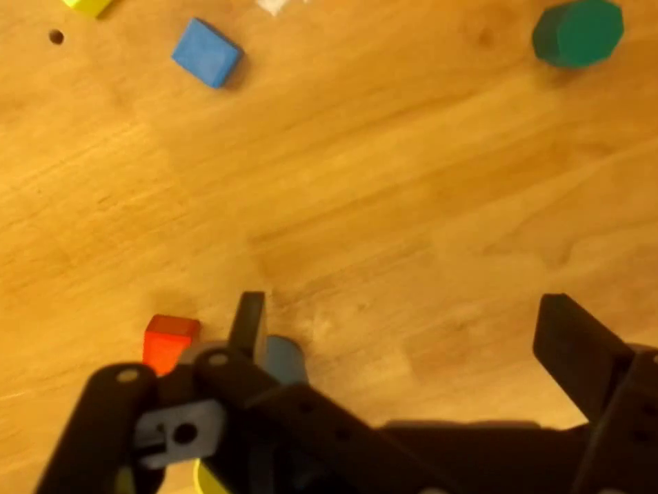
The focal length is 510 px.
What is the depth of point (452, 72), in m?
0.345
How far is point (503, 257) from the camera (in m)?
0.391
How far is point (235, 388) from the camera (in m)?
0.104
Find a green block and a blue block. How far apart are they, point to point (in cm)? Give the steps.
Green block: pixel (579, 28), depth ≈ 29.7 cm
Blue block: pixel (205, 54), depth ≈ 31.5 cm
Difference in the image plane ≈ 22.3 cm
Depth difference = 31.5 − 29.7 = 1.8 cm
Total distance = √(difference in the image plane² + depth difference²) = √(22.3² + 1.8²) = 22.4 cm
